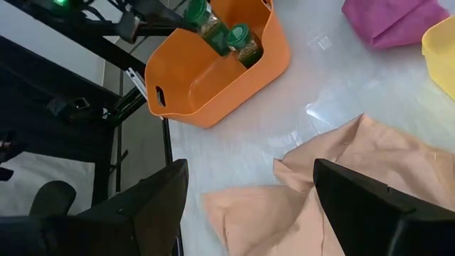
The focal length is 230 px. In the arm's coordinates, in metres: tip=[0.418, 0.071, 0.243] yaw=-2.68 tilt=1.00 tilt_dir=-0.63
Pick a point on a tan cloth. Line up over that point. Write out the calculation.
Tan cloth: pixel (269, 220)
Going straight down, the gripper lands at: (356, 219)
Offset right in the image ~ -0.117 m
Offset up in the image ~ 0.005 m
Image right, in the arm's axes = (cos(yaw), sin(yaw)) = (cos(-2.68), sin(-2.68)) = (-0.895, -0.445)
Image up, in the arm's axes = (-sin(yaw), cos(yaw)) = (0.445, -0.895)
Move = offset right * image right + offset up * image up = -0.117 * (-0.895, -0.445) + 0.005 * (0.445, -0.895) = (0.107, 0.048) m
Goal = tip + move = (0.418, 0.071) + (0.107, 0.048) = (0.525, 0.119) m
Length of the move = sqrt(0.107**2 + 0.048**2) = 0.117 m
Lined up to begin with (within 0.02 m)? 0.117 >= 0.02, so no
